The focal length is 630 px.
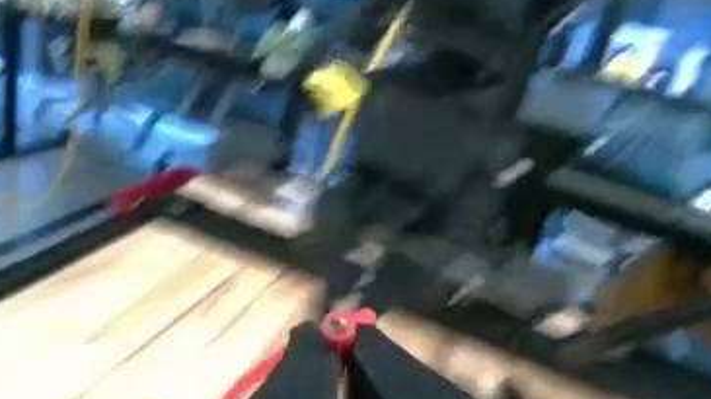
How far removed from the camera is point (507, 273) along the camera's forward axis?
298mm

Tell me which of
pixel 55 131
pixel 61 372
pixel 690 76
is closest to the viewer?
pixel 61 372

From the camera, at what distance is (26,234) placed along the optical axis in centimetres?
228.1

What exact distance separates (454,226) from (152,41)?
2.032 m

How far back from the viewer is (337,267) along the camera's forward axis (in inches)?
11.79

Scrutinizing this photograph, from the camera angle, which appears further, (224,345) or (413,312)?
(413,312)

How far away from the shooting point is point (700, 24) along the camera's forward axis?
3.075 meters

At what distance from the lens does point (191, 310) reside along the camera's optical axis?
2.063 ft

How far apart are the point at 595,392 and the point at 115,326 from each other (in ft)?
1.624

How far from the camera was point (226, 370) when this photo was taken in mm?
552

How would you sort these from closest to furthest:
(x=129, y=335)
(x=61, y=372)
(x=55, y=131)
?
(x=61, y=372), (x=129, y=335), (x=55, y=131)

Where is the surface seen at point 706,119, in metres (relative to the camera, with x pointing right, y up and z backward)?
(1.594, 0.357, -3.152)

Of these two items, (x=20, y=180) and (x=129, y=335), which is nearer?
(x=129, y=335)

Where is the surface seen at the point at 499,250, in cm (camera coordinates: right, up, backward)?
(6.6, -2.4, -30.3)

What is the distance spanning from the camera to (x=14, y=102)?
2.866 metres

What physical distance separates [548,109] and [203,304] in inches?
28.28

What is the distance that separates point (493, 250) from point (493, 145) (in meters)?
0.051

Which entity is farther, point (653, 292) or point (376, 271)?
point (653, 292)

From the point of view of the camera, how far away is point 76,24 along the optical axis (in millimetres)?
2163

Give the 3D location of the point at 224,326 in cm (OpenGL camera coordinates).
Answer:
(-13.2, -12.8, -61.8)

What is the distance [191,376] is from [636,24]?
121.66 inches

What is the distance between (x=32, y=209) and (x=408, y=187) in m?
2.583

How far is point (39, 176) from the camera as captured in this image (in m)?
2.803
